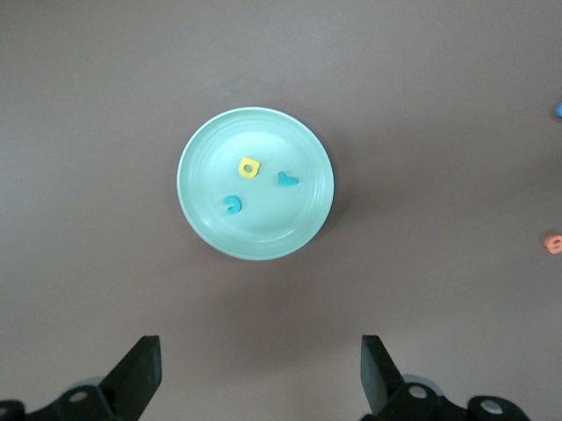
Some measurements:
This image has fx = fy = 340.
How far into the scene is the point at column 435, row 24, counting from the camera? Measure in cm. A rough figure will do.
Estimated at 39 centimetres.
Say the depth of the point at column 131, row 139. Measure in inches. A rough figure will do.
About 17 inches.
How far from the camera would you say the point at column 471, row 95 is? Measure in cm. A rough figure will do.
It's roughly 42 centimetres from the lens.
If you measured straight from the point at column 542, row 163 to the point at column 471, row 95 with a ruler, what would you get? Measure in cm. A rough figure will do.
14 centimetres or so.
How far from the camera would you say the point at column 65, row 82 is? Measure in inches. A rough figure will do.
About 16 inches.
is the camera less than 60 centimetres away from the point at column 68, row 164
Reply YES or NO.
YES
